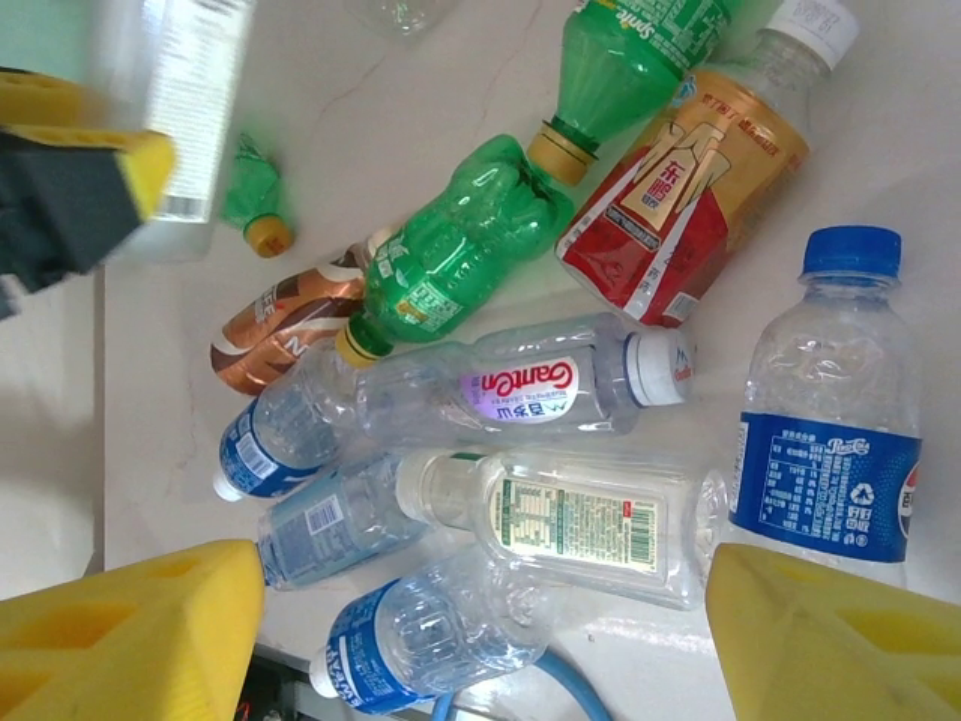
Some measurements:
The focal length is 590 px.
Placing a thin print of this photo face down on a lightbox and looking down through the paper, which side would the blue-capped bottle at pixel (826, 473) appear on: left or right? Format: JSON
Answer: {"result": "left"}
Would a robot be mistaken if it reported that the white label at pixel (204, 30) appears left of the green-white label at pixel (538, 518) in the camera image? Format: JSON
Answer: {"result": "no"}
Once the image is turned upside down by a half-turn rotation, is the white label at pixel (204, 30) on the left or right of the white cap at pixel (658, 359)? Format: JSON
Answer: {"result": "right"}
Drawing a vertical divider line midway between the blue-capped bottle at pixel (826, 473) and the white cap at pixel (658, 359), which side of it is the blue-capped bottle at pixel (826, 473) on, right or left? Format: JSON
Answer: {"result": "right"}
A curtain is lowered over the photo from its top edge. Which of the white label at pixel (204, 30) or the blue-capped bottle at pixel (826, 473) gets covered first? Format: JSON
Answer: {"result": "the white label"}
Tearing strips off a print of this image starting at its bottom, which of the white cap at pixel (658, 359) or the green-white label at pixel (538, 518) is torn away first? Format: JSON
Answer: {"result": "the green-white label"}
